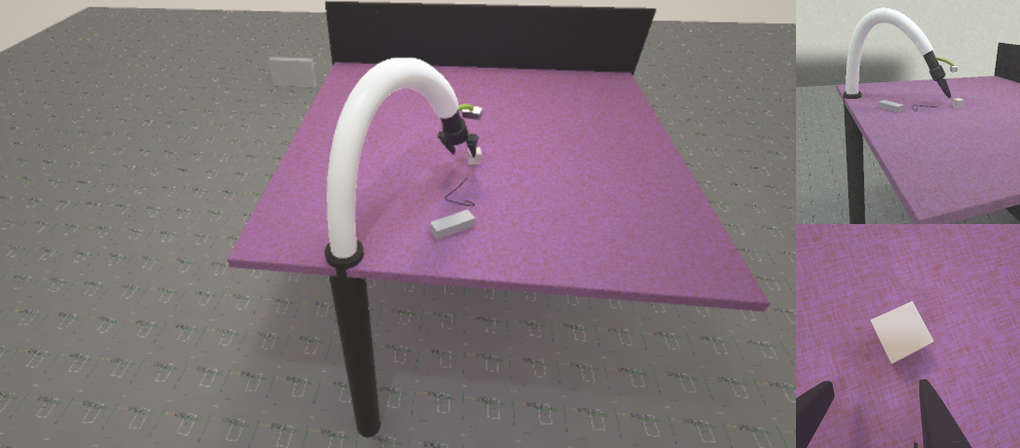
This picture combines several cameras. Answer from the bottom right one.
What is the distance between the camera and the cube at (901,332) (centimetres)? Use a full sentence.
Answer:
Looking through the camera, the cube at (901,332) is about 12.4 cm away.
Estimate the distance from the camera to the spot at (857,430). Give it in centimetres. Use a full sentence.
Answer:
The z-distance from the camera to the spot at (857,430) is 14.0 cm.
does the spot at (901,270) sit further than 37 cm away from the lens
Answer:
No
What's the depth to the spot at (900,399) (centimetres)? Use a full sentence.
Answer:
From the viewpoint of this photo, the spot at (900,399) is 14.8 cm away.
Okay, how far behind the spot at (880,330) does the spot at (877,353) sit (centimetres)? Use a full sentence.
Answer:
The range offset of the spot at (877,353) beyond the spot at (880,330) is 3.2 cm.
